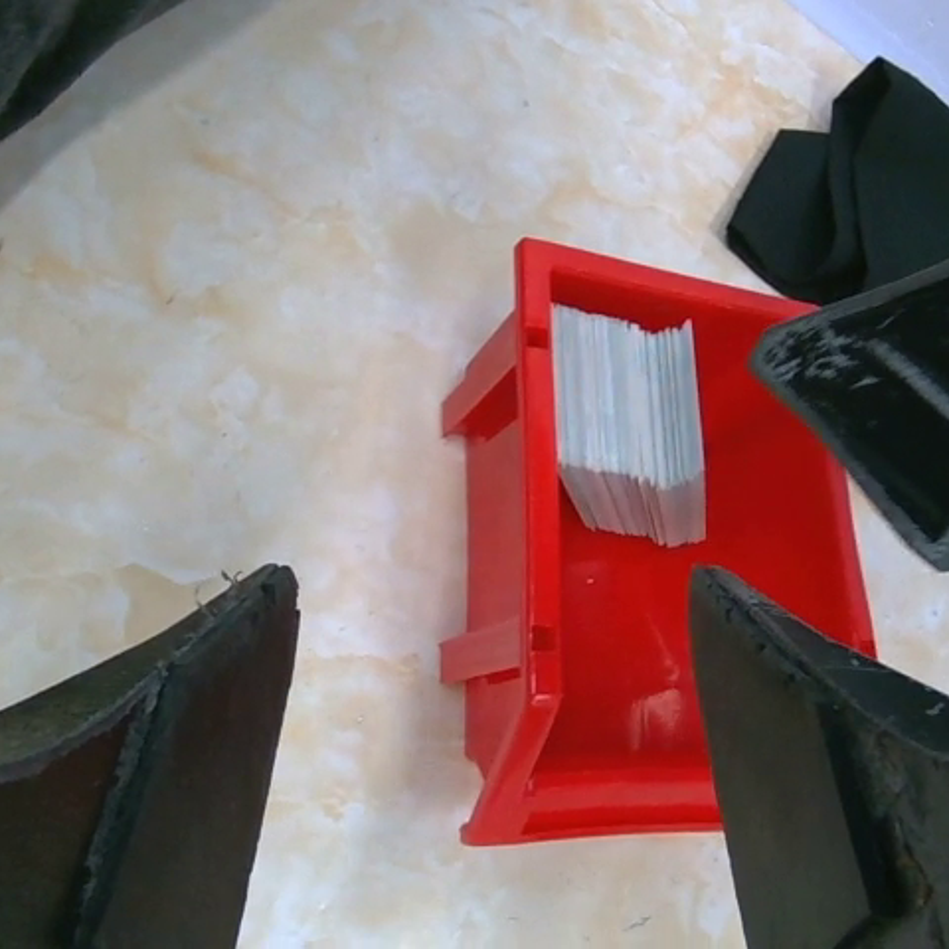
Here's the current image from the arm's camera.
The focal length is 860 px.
**L/R offset to the black cloth located at x=884, y=192 from the tips? Answer in a sentence.**
The sideways correction needed to align the end effector with the black cloth located at x=884, y=192 is 202 mm to the right.

**Where does the glossy bright red plastic bin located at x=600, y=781 sit laterally compared with the fingertips? Answer in a sentence.**
The TCP must translate sideways to align with the glossy bright red plastic bin, by 33 mm to the right.

**Can you tell how far the glossy bright red plastic bin is from the camera? Answer in a sentence.**
In this image, the depth of the glossy bright red plastic bin is roughly 256 mm.

